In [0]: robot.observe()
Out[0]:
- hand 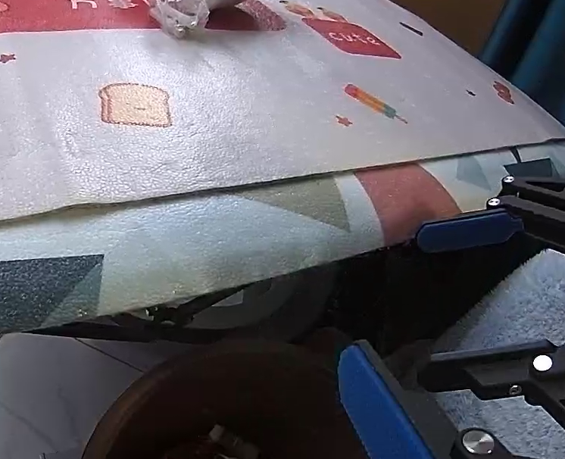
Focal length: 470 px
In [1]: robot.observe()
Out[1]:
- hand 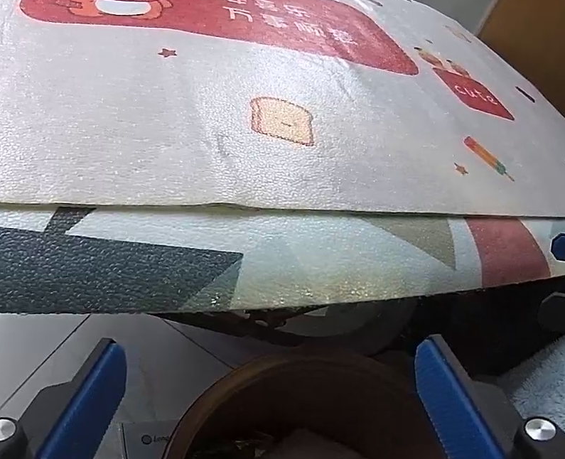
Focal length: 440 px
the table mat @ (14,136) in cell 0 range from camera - 19.5 centimeters.
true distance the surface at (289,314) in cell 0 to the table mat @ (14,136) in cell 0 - 43.5 centimeters.
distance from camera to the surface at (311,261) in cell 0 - 22.7 centimeters.
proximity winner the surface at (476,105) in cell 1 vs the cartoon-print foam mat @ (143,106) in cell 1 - The cartoon-print foam mat @ (143,106) in cell 1.
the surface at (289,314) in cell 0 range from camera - 57.9 centimeters.
